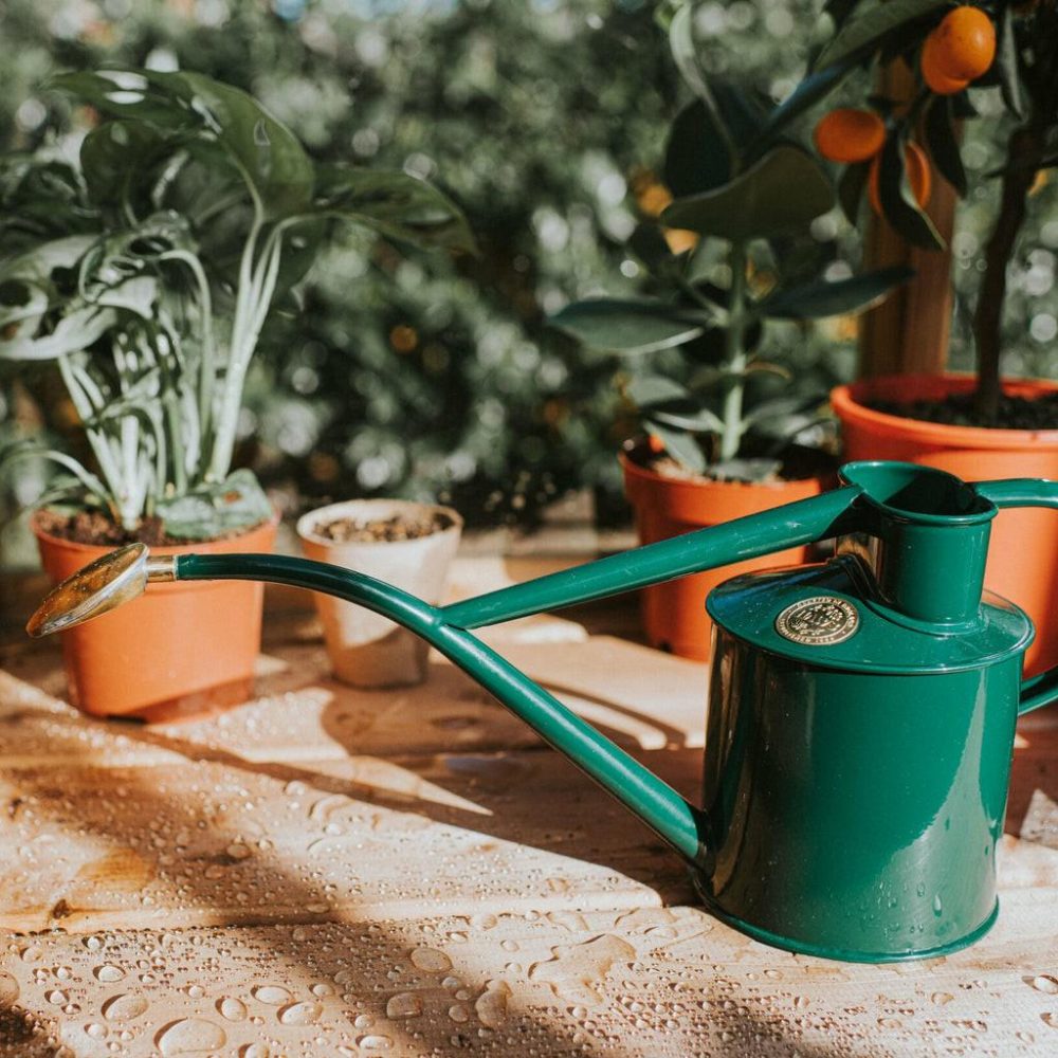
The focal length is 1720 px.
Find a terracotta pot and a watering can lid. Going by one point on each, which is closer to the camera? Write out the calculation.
Terracotta pot: at (164, 638), depth ≈ 91.3 cm
Watering can lid: at (858, 622), depth ≈ 69.7 cm
Depths: 69.7 < 91.3
Closer: watering can lid
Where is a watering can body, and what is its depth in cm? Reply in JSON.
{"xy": [854, 771], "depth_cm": 69.9}
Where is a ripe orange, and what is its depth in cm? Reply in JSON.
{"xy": [850, 134], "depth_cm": 90.6}
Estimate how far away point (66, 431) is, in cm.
117.9
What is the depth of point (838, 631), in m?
0.69
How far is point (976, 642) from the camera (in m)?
0.70
